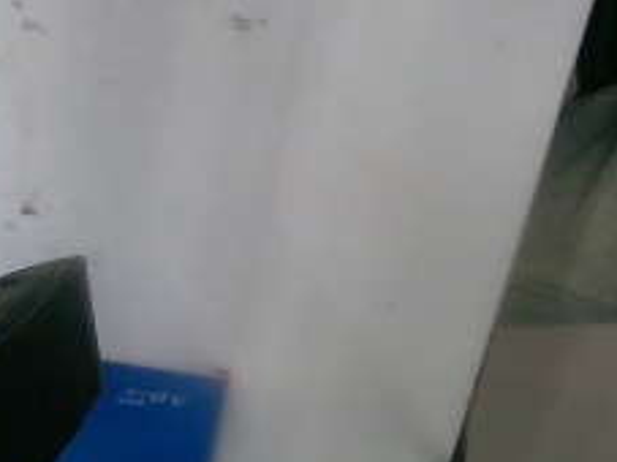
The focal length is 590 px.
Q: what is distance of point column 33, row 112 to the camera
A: about 29.4 cm
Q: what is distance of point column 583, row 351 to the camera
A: about 103.4 cm
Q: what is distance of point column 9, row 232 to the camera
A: about 31.1 cm
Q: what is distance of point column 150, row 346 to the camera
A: about 33.1 cm
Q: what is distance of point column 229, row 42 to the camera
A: about 28.5 cm
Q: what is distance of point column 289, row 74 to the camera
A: about 28.9 cm
